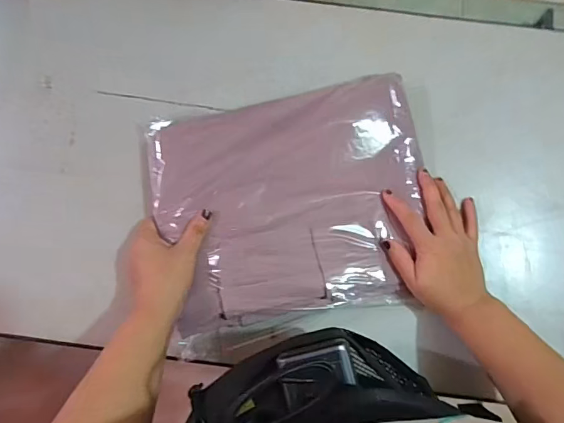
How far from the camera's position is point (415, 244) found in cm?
47.2

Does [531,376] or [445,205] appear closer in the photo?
[531,376]

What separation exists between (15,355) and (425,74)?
127.3 cm

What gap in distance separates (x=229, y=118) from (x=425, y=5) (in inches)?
41.29

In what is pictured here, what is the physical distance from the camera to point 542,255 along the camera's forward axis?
1.630 feet

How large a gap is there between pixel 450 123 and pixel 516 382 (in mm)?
292

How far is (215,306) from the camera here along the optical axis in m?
0.457

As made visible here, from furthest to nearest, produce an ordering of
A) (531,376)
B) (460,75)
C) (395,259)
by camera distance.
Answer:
1. (460,75)
2. (395,259)
3. (531,376)

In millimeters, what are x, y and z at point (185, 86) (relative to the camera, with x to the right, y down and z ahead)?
(-120, -156, 545)

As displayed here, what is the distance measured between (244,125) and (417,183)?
20.7 centimetres

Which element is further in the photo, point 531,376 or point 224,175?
point 224,175

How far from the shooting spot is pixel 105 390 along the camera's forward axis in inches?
14.14

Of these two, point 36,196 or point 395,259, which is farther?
point 36,196

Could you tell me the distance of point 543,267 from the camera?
0.494 m

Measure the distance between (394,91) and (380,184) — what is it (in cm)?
10.7

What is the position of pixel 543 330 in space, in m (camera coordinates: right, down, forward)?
(0.292, 0.133, 0.481)

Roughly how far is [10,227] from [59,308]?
11.3 centimetres

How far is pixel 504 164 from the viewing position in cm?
51.2

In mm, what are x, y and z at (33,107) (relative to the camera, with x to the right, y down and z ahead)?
(-299, -125, 534)

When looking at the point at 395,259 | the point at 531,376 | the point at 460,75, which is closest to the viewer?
the point at 531,376

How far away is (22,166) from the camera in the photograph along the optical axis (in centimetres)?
52.7

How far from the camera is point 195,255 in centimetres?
46.0

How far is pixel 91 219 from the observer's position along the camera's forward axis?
52.4 centimetres
